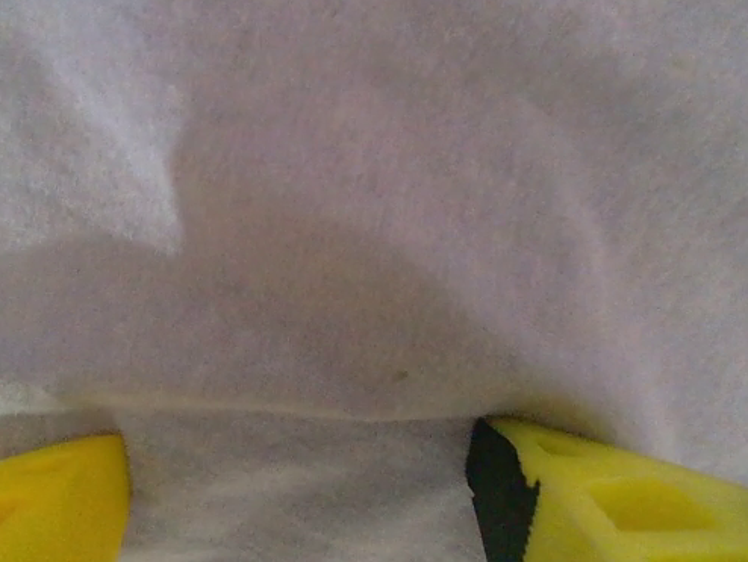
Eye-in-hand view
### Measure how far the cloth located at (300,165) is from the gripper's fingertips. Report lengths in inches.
1.8 in

